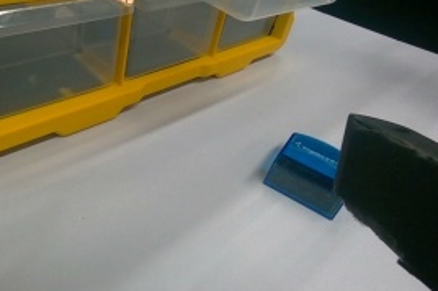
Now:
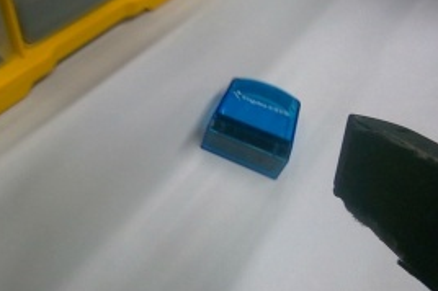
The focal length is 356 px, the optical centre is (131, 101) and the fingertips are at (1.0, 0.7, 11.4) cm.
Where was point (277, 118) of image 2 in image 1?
[333, 168]
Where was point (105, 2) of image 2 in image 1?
[186, 60]
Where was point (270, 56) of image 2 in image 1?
[322, 128]
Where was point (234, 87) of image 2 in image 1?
[295, 139]
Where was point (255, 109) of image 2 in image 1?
[314, 158]
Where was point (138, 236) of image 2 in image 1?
[207, 241]
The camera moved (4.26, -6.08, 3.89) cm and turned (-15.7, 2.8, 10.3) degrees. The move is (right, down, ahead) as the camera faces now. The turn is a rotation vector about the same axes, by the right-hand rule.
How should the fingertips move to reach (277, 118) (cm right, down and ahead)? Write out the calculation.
Match in image 1: (333, 168)
Lens distortion: small
With the camera's turn undone = (333, 168) rotated by (15.7, -2.8, -10.3) degrees = (310, 35)
Disparity in y = 35 - 118 = -83 px
Pixels from centre = 35 - 101 = -66 px
Depth = (focal length × move down - pixels from centre × move ahead) / disparity = (356 × (-6.08) - (-66) × 3.89) / (-83) = (-2164.48 - (-256.74)) / (-83) = -1907.74 / (-83) = 23.0 cm
Right of the camera = (x - centre x) × depth / focal length = (277 - 131) × 23.0 / 356 = 9.4 cm
Down from the camera = (y - centre y) × depth / focal length = (118 - 101) × 23.0 / 356 = 1.1 cm
From the fingertips = (right, down, depth) - fingertips = (9.4, 1.1, 23.0) - (1.0, 0.7, 11.4) = (8.4, 0.4, 11.6) cm
Between the fingers? no
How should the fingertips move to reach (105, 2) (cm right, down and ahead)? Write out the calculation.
Match in image 1: (186, 60)
Lens distortion: small
With the camera's turn undone = (186, 60) rotated by (15.7, -2.8, -10.3) degrees = (154, -52)
Disparity in y = -52 - 2 = -54 px
Pixels from centre = -52 - 101 = -153 px
Depth = (focal length × move down - pixels from centre × move ahead) / disparity = (356 × (-6.08) - (-153) × 3.89) / (-54) = (-2164.48 - (-595.17)) / (-54) = -1569.31 / (-54) = 29.1 cm
Right of the camera = (x - centre x) × depth / focal length = (105 - 131) × 29.1 / 356 = -2.1 cm
Down from the camera = (y - centre y) × depth / focal length = (2 - 101) × 29.1 / 356 = -8.1 cm
From the fingertips = (right, down, depth) - fingertips = (-2.1, -8.1, 29.1) - (1.0, 0.7, 11.4) = (-3.1, -8.8, 17.7) cm
Between the fingers? no
